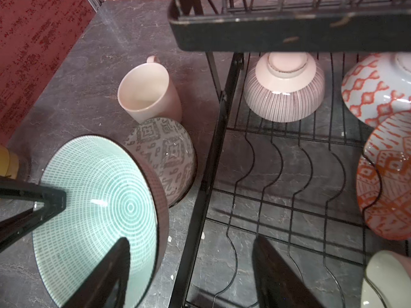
In the tool frame, what's the up-or-down component of the offset to the orange-patterned bowl seen at column 404, row 86 from the tool axis? No need to be exact.
Offset is 27 mm up.

Work out how much the end effector should move sideways and vertically to point at the pink-striped bowl seen at column 284, row 96. No need to be exact.
Correction is 129 mm right and 4 mm up.

How far does the TCP still need to travel forward to reach the level of the orange-patterned bowl seen at column 404, row 86? No need to be exact.
159 mm from the fingertips.

